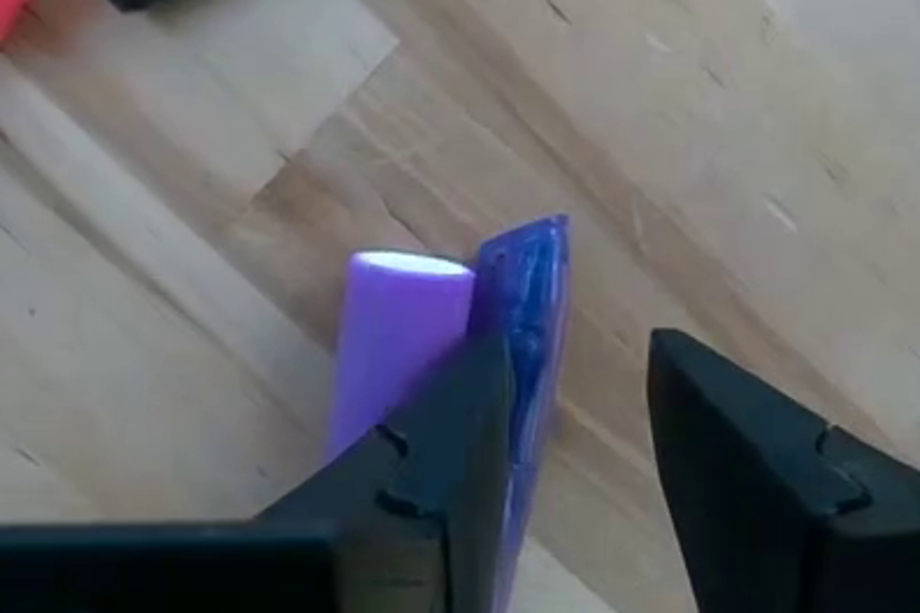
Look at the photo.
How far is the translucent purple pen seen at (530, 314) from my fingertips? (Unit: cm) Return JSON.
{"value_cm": 1.1}
